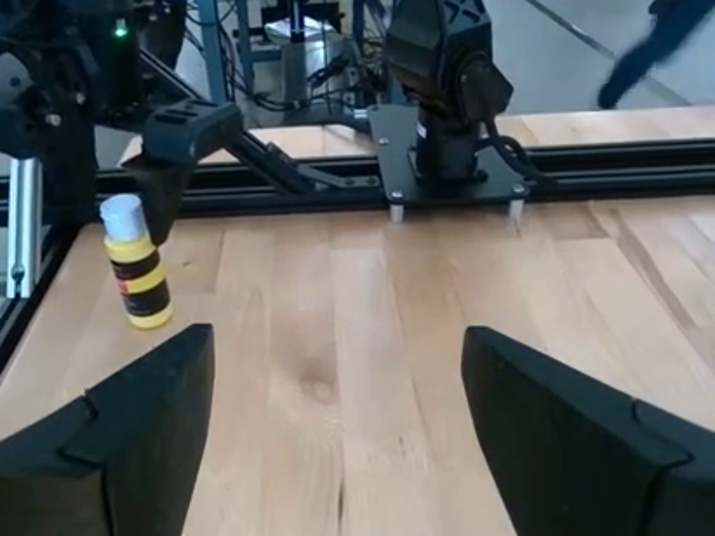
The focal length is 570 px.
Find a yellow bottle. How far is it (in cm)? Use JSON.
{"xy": [133, 251], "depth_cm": 38.0}
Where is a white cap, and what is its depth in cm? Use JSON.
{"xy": [122, 207], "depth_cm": 37.1}
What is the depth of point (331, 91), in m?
2.608
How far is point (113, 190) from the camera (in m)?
0.570
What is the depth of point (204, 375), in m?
0.094
